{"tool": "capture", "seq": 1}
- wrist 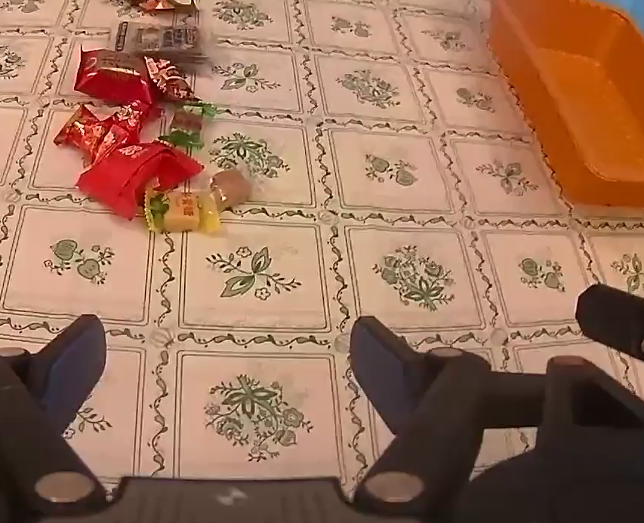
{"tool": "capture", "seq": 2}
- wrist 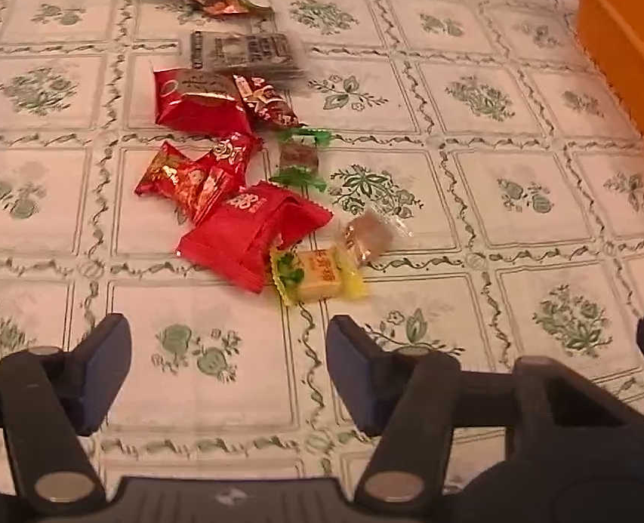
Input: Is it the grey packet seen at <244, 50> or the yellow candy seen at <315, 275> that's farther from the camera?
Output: The more distant is the grey packet.
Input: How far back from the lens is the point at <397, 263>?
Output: It's roughly 294 millimeters from the lens.
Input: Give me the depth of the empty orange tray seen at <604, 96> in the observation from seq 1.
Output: The empty orange tray seen at <604, 96> in the observation from seq 1 sits about 535 millimeters away.
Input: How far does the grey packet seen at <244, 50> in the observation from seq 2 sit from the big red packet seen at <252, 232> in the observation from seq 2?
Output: I get 138 millimeters.
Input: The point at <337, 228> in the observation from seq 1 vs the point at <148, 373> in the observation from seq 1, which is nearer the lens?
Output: I'd say the point at <148, 373> in the observation from seq 1.
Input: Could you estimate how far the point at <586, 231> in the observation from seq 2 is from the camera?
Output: About 331 millimeters from the camera.
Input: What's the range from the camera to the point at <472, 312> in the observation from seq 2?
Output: Roughly 287 millimeters from the viewpoint.
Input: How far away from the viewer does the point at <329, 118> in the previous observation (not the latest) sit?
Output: 411 millimeters.
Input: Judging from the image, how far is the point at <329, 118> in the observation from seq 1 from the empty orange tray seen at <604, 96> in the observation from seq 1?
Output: They're about 332 millimeters apart.
